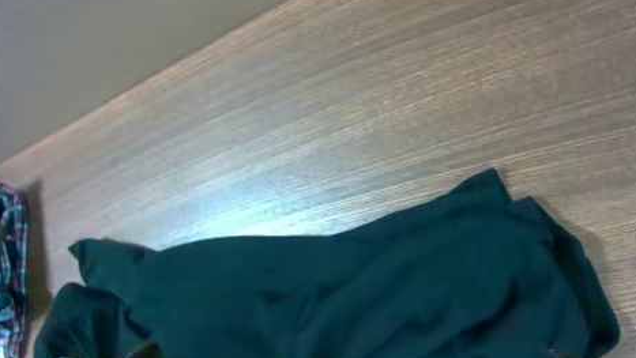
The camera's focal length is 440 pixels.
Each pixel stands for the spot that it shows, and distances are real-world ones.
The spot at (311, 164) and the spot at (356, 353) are 18.0 cm apart.
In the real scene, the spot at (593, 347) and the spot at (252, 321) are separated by 29.0 cm, point to point.
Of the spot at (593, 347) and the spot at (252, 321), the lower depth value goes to the spot at (593, 347).
